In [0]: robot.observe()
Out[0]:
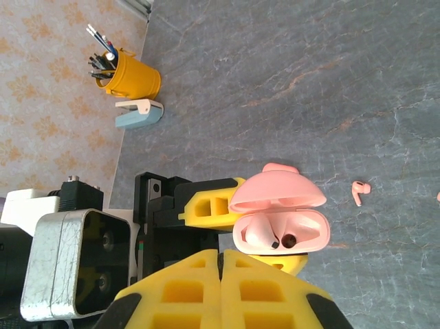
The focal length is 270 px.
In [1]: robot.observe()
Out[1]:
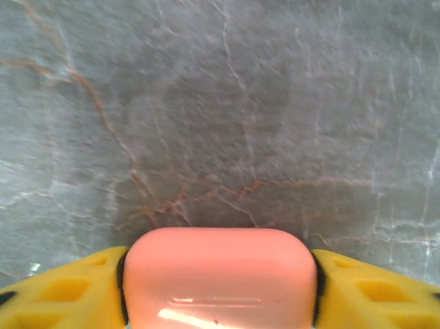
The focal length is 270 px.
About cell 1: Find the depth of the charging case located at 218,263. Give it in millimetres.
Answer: The camera is 73 millimeters from the charging case located at 218,263.
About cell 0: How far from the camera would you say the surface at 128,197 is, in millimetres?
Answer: Estimated at 653 millimeters.
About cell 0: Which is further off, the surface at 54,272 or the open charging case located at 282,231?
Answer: Farther: the open charging case located at 282,231
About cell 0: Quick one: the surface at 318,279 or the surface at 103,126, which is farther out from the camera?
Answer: The surface at 103,126 is deeper.
